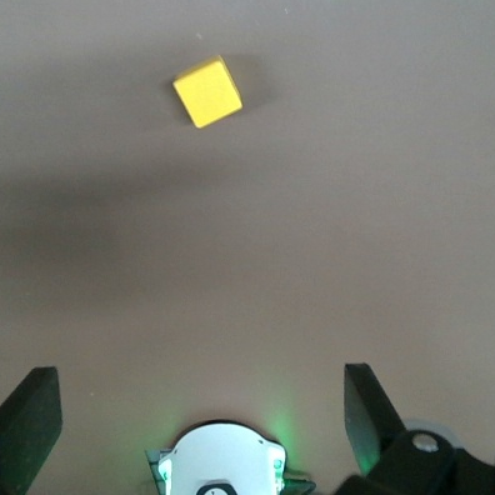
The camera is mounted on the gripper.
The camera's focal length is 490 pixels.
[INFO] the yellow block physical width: 5.2 cm
